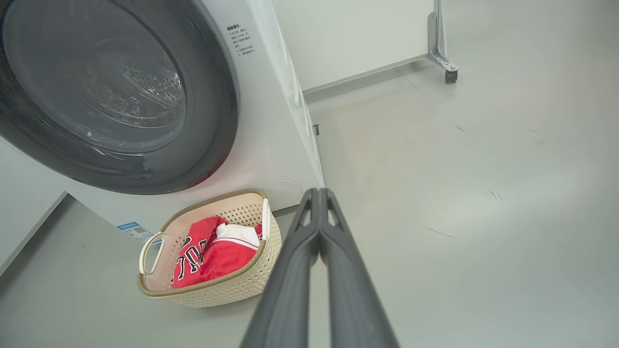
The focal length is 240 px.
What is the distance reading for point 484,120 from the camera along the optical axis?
668 mm

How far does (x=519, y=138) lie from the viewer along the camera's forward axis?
585 millimetres

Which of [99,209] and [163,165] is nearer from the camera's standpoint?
[163,165]

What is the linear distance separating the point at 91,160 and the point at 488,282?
2.460 ft

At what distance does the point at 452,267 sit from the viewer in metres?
0.421

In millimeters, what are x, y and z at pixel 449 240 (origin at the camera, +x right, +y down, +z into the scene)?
(277, 130, 457)

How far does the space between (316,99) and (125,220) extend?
82.7cm

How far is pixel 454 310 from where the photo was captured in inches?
14.70

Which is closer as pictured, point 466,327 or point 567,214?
point 466,327

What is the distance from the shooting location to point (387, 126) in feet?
2.563

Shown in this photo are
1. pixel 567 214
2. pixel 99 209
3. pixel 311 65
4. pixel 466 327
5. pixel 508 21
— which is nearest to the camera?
pixel 466 327

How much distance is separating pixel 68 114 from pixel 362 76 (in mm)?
925

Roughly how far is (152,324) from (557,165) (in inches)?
38.25

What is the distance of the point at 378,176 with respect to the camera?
2.079 feet

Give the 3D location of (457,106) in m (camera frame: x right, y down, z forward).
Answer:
(0.485, -0.218, 0.751)

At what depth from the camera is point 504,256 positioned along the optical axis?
0.406 metres

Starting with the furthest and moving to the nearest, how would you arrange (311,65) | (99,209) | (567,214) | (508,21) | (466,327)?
(508,21) > (311,65) > (99,209) > (567,214) > (466,327)

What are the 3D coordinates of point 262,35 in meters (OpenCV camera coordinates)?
(-0.066, -0.207, 0.350)

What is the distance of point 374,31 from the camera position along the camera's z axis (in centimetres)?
86.2

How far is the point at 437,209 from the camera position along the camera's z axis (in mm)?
514

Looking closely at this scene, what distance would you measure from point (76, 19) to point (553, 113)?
104.2 cm

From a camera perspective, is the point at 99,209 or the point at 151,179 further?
the point at 99,209

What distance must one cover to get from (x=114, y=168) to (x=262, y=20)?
0.391 metres
